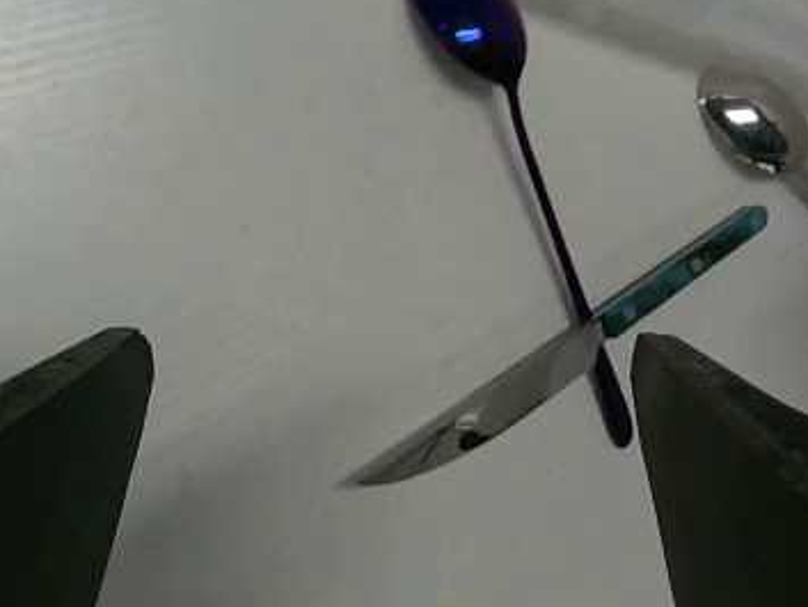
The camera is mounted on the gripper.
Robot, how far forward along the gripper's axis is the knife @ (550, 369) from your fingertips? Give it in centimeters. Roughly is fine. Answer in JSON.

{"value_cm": 10}

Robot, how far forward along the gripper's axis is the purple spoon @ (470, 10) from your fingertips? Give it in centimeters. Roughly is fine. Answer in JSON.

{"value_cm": 18}

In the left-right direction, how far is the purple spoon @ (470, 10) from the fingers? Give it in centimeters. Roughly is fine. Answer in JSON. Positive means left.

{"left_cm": -2}

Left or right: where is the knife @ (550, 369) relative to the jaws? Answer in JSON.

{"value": "right"}

